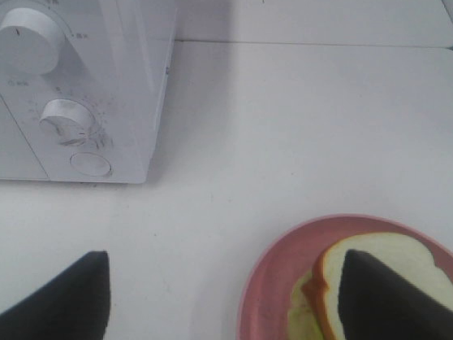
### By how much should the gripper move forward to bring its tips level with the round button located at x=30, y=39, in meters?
About 0.158 meters along the axis.

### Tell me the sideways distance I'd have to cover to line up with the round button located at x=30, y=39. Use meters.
It's 0.114 meters left.

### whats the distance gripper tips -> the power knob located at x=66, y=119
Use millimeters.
Estimated at 226 millimeters.

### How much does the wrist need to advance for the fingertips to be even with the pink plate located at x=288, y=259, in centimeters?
Around 20.1 centimeters forward.

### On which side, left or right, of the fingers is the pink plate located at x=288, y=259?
Confirmed: right.

